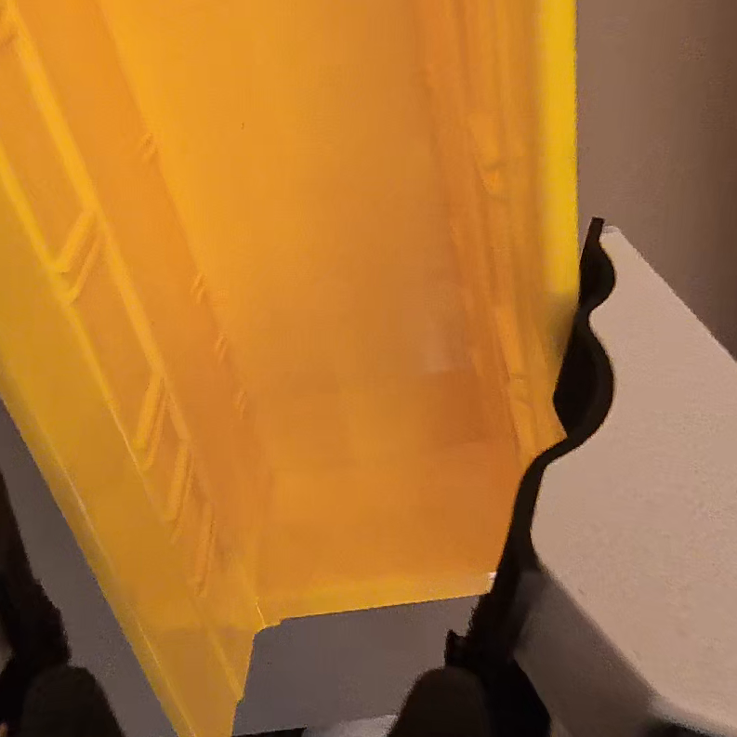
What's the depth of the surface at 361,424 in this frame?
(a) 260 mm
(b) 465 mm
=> (a) 260 mm
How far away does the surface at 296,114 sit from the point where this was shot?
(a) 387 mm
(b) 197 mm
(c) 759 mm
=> (b) 197 mm
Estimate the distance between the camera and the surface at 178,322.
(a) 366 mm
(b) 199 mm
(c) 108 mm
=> (b) 199 mm
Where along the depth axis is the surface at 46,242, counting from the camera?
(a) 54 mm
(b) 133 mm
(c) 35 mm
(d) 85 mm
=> (b) 133 mm
